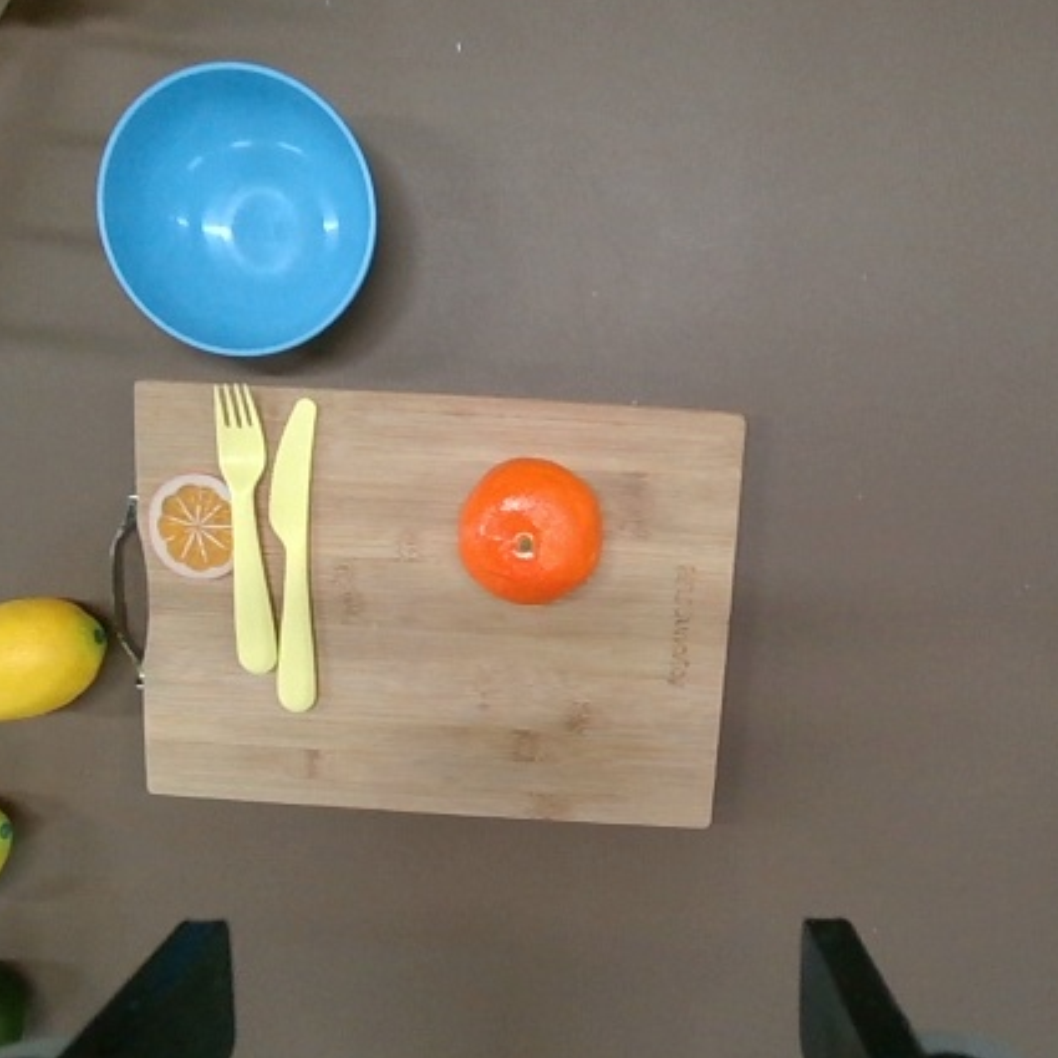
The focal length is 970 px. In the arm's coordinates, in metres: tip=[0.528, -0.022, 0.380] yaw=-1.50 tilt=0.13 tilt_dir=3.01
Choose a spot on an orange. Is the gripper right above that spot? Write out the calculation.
Orange: at (531, 533)
Spot straight below the gripper: (576, 560)
Offset right in the picture ~ -0.021 m
Offset up in the picture ~ 0.016 m
Picture right, in the arm's axes = (cos(yaw), sin(yaw)) = (cos(-1.50), sin(-1.50)) = (0.071, -0.997)
Picture up, in the arm's axes = (-sin(yaw), cos(yaw)) = (0.997, 0.071)
Move = offset right * picture right + offset up * picture up = -0.021 * (0.071, -0.997) + 0.016 * (0.997, 0.071) = (0.014, 0.022) m
Target = tip + move = (0.528, -0.022) + (0.014, 0.022) = (0.542, 0.000) m
Distance to move = sqrt(0.014**2 + 0.022**2) = 0.026 m
Lined up (within 0.02 m)? 0.026 >= 0.02, so no
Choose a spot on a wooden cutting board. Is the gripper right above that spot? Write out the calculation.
Wooden cutting board: at (464, 703)
Spot straight below the gripper: (576, 560)
Offset right in the picture ~ -0.067 m
Offset up in the picture ~ -0.092 m
Picture right, in the arm's axes = (cos(yaw), sin(yaw)) = (cos(-1.50), sin(-1.50)) = (0.071, -0.997)
Picture up, in the arm's axes = (-sin(yaw), cos(yaw)) = (0.997, 0.071)
Move = offset right * picture right + offset up * picture up = -0.067 * (0.071, -0.997) + (-0.092) * (0.997, 0.071) = (-0.096, 0.060) m
Target = tip + move = (0.528, -0.022) + (-0.096, 0.060) = (0.432, 0.038) m
Distance to move = sqrt((-0.096)**2 + 0.060**2) = 0.113 m
Lined up (within 0.02 m)? 0.113 >= 0.02, so no
